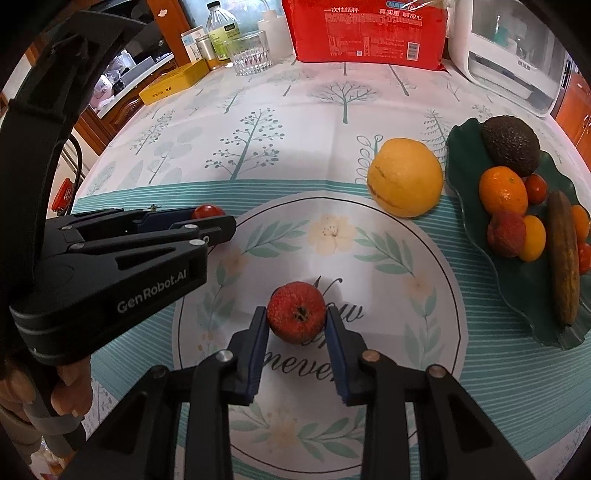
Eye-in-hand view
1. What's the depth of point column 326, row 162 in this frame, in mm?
Somewhere near 184 millimeters.
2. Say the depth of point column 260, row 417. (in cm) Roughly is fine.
Roughly 11 centimeters.
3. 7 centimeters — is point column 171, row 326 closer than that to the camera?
no
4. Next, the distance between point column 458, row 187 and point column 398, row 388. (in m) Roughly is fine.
~0.14 meters
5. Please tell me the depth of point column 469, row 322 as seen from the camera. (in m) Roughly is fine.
0.11 meters, roughly.
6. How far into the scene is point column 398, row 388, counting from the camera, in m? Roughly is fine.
0.06 meters or so.
